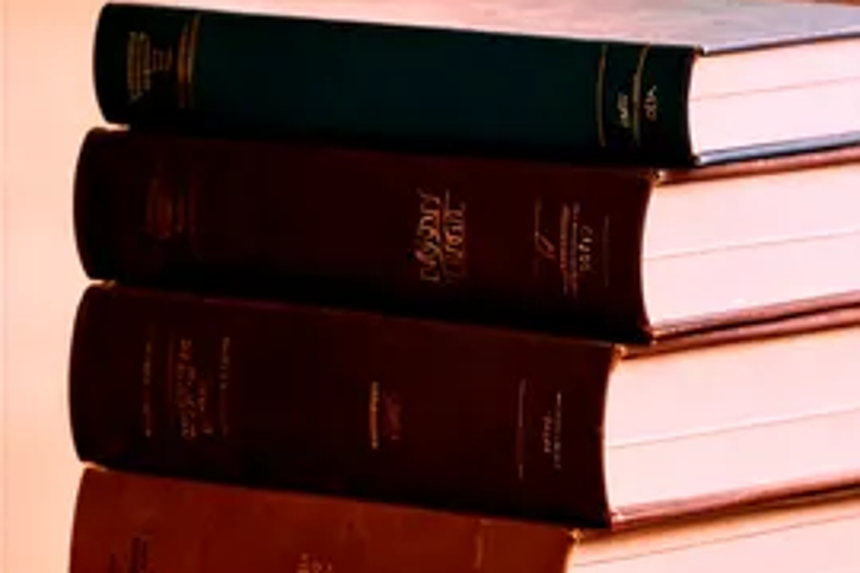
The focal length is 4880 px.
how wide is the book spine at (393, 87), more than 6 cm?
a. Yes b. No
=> b.
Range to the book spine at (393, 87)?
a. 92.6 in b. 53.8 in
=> b.
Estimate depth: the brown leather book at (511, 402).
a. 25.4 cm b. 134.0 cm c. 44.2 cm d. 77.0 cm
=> b.
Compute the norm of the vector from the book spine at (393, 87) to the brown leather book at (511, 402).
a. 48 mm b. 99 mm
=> b.
